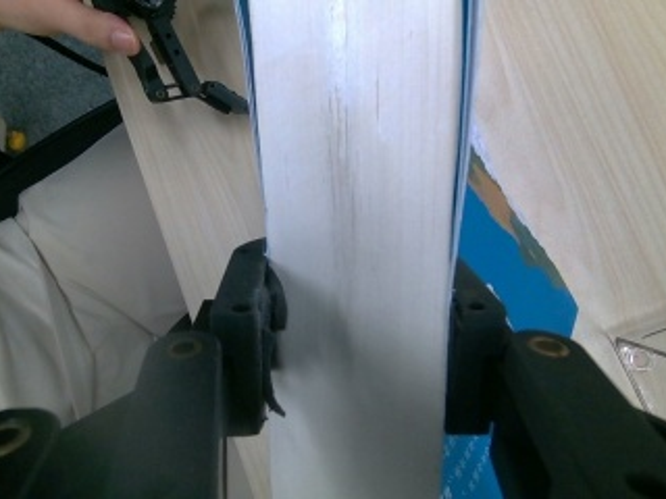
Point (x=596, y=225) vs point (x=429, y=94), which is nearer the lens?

point (x=429, y=94)

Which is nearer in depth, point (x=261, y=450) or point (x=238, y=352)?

point (x=238, y=352)

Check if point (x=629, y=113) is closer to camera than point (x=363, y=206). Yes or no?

no

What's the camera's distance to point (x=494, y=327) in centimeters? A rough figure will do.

8cm

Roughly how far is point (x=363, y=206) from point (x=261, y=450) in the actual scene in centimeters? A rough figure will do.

28cm

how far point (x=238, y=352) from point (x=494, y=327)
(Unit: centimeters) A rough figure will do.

4cm

